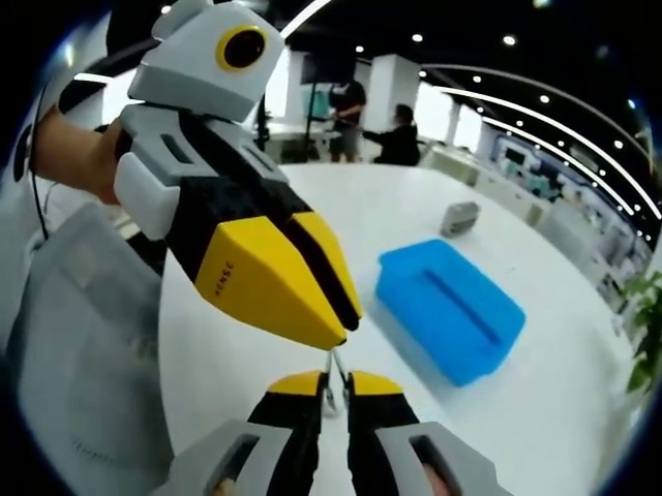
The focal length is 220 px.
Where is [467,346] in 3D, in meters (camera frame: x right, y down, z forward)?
(0.154, 0.096, 0.206)

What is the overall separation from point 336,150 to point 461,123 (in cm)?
452.2

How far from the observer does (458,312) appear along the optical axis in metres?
0.246

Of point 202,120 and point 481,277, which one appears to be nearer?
point 202,120

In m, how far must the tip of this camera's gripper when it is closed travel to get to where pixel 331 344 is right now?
0.072

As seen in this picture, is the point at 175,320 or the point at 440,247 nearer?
the point at 175,320

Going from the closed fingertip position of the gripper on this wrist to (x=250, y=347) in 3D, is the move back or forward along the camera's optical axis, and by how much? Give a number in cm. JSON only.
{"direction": "forward", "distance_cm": 6.2}

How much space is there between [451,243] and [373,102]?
3.872m

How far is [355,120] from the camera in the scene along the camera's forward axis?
2.030 metres

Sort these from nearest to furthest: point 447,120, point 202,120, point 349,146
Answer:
point 202,120
point 349,146
point 447,120

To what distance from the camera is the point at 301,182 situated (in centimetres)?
55.4

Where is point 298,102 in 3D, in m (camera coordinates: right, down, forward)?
(-0.612, -2.844, 3.090)

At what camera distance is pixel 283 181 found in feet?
0.335

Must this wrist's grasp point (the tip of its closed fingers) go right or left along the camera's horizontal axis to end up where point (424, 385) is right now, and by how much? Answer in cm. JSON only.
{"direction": "right", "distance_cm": 8.3}

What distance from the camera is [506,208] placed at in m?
1.816

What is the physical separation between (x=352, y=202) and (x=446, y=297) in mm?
303

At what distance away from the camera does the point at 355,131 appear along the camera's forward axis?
2.111 m

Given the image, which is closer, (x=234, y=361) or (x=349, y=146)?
(x=234, y=361)

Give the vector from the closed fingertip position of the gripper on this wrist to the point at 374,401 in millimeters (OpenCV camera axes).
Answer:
(12, -8, -53)

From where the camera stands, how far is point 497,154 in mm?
4072

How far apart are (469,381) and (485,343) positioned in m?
0.079

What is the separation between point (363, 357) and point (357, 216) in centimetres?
29.2

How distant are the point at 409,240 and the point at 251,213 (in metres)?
0.355

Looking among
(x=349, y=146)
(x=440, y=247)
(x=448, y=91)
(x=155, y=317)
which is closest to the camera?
(x=155, y=317)

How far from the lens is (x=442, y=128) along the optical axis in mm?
4114

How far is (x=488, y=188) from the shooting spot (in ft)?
6.403

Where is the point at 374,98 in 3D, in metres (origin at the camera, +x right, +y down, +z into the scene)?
(0.734, -2.883, 2.995)
